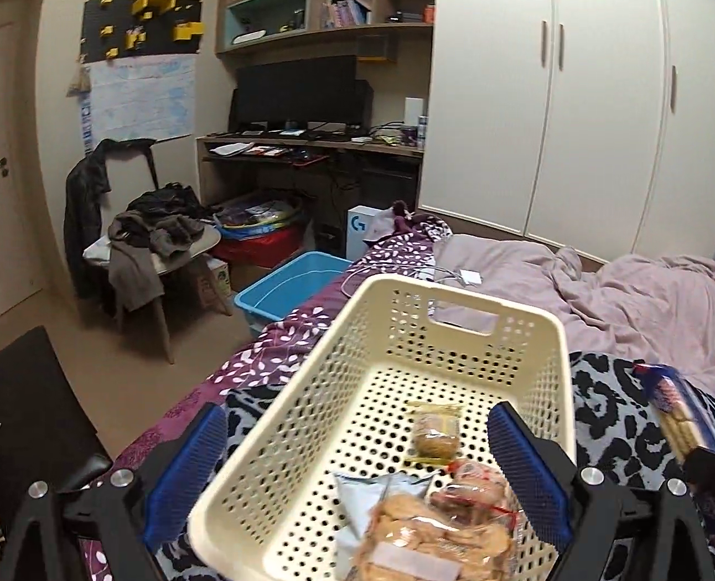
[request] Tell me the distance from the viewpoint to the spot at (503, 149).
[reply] 1107 mm
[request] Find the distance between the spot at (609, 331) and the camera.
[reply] 587 mm
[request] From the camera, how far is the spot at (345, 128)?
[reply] 1753 mm
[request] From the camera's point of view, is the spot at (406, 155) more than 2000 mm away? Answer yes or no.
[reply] no
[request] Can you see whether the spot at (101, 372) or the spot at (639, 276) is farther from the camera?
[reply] the spot at (101, 372)
